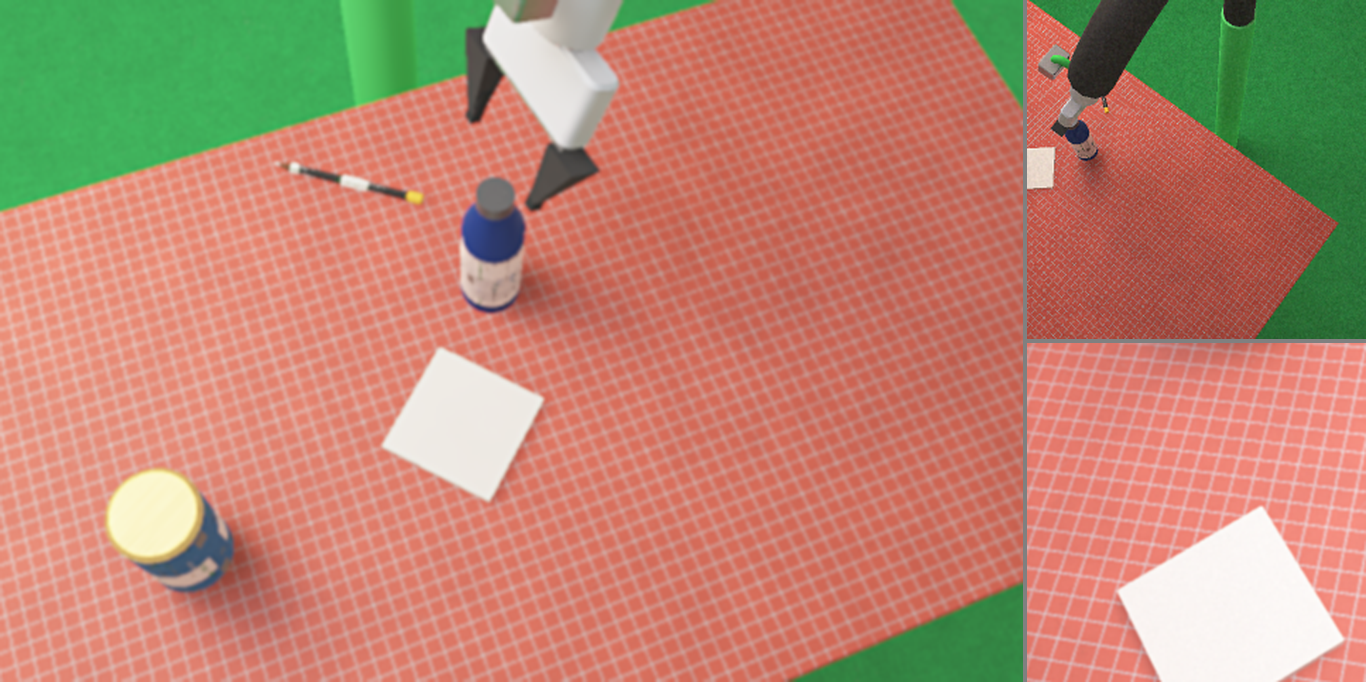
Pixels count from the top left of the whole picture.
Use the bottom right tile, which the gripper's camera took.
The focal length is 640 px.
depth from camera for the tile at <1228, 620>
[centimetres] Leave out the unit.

36.7

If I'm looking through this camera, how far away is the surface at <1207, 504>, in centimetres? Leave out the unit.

41.1

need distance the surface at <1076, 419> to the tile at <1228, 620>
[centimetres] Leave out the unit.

18.6

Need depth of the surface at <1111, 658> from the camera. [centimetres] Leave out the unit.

38.9

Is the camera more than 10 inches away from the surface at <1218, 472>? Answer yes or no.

yes

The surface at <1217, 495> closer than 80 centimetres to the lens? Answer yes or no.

yes

